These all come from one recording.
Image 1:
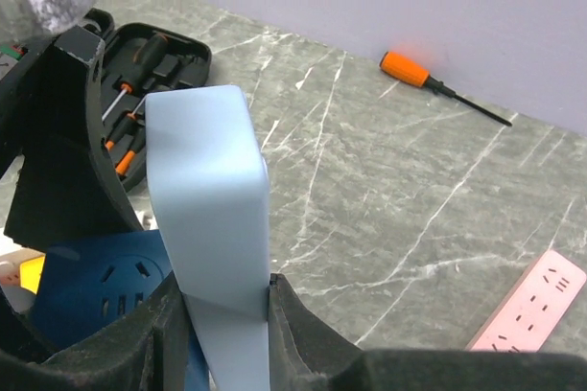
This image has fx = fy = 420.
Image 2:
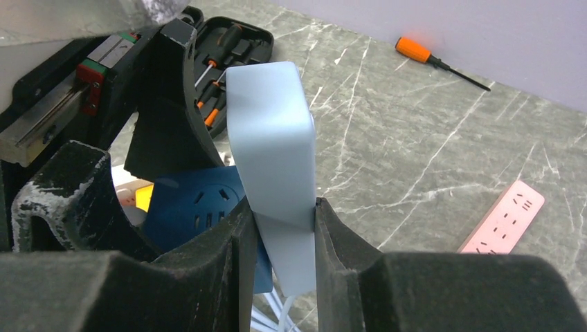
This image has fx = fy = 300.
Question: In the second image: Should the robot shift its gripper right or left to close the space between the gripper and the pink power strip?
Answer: Right.

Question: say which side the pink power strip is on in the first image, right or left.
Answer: Right.

